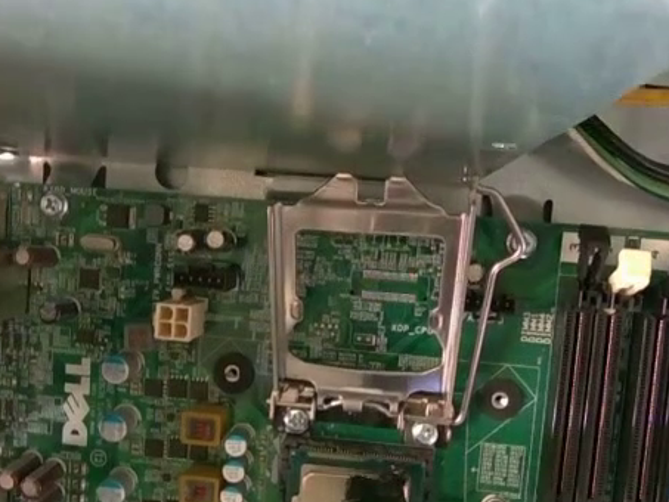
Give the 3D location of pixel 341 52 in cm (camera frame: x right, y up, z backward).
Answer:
(0.1, 1.7, -5.0)

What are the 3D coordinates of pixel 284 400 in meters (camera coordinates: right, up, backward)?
(-0.014, -0.042, -0.161)

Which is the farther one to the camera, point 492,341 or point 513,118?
point 492,341

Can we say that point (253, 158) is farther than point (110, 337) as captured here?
No

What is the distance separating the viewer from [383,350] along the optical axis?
0.163 meters

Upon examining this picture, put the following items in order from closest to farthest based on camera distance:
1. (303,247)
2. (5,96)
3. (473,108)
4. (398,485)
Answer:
(473,108) < (5,96) < (398,485) < (303,247)

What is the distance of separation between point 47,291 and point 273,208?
0.080 m

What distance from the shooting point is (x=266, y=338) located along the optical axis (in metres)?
0.166

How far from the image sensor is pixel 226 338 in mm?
167

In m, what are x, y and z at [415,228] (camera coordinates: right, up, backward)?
(0.019, 0.005, -0.136)

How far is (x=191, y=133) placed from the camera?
0.107 meters

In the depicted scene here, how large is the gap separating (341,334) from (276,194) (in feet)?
0.146

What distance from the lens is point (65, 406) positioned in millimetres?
171

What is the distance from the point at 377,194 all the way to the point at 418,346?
0.162 feet

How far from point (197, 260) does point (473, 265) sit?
0.250 feet

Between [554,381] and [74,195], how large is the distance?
0.475ft

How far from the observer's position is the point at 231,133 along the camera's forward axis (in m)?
0.103

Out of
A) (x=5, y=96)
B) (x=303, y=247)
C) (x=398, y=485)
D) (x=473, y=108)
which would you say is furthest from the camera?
(x=303, y=247)

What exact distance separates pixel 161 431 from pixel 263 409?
31 mm

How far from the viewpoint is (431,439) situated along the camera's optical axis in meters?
0.160

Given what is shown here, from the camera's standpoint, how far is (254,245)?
0.165 metres

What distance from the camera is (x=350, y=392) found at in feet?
0.513

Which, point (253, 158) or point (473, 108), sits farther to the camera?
point (253, 158)
